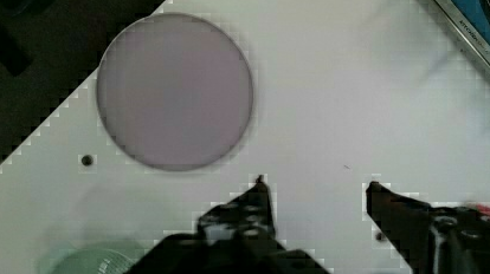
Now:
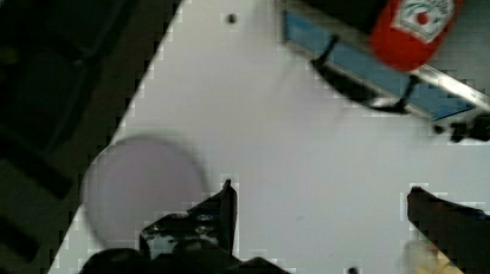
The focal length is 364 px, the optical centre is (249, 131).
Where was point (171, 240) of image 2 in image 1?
on the gripper
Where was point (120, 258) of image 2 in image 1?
on the gripper
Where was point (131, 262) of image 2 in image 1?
on the gripper
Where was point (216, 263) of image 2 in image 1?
on the gripper
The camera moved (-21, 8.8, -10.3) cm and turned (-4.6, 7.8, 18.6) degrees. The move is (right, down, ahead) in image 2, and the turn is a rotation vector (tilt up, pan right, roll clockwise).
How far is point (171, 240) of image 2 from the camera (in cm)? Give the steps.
Match in image 1: it moves with the camera, so can't triangulate
Estimated depth: about 10.7 cm
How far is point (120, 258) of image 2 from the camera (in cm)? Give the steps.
Match in image 1: it moves with the camera, so can't triangulate
Estimated depth: about 9.5 cm
